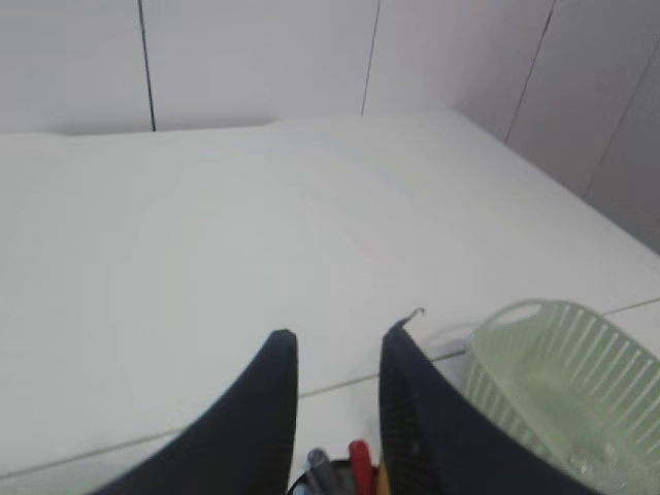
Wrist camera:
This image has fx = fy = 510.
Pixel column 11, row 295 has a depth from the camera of 53 cm.
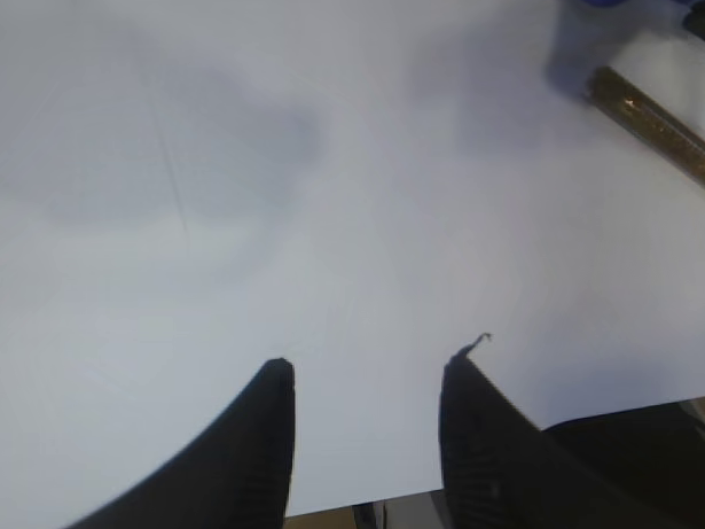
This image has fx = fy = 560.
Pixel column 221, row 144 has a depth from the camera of 24 cm.
